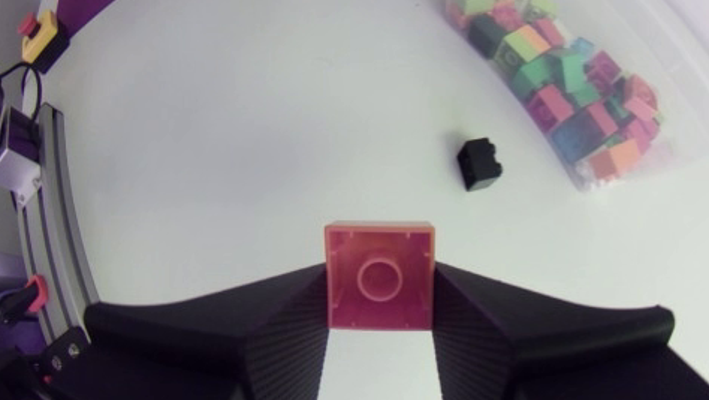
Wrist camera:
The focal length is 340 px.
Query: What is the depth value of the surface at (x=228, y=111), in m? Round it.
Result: Around 0.29 meters
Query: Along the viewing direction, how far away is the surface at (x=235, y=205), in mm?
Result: Around 269 millimeters
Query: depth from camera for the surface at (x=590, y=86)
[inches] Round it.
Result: Around 7 inches
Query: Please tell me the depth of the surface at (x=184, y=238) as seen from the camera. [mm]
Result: Around 265 millimeters
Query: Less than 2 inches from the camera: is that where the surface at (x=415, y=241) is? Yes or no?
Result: No
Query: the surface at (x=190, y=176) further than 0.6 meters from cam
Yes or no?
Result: No
